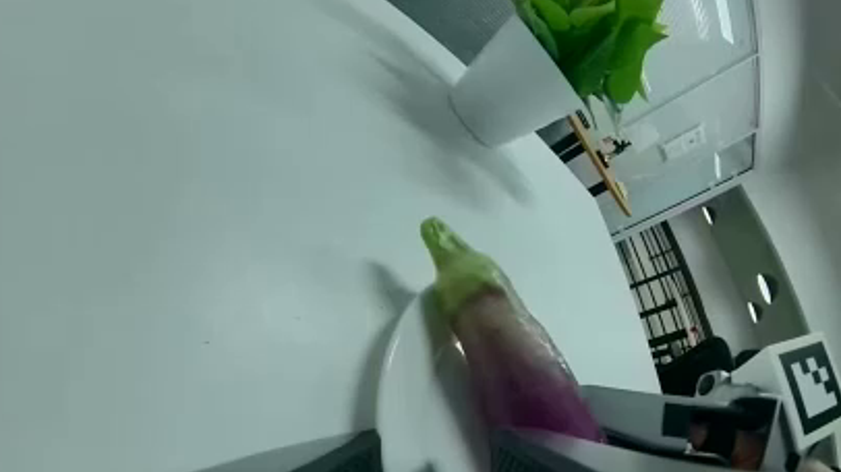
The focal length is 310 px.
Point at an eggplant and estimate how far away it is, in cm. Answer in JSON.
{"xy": [523, 381], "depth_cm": 11.5}
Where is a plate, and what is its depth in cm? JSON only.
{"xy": [436, 441], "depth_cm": 11.6}
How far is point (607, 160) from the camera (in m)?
1.777
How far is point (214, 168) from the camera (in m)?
0.099
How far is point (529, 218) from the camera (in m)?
0.299
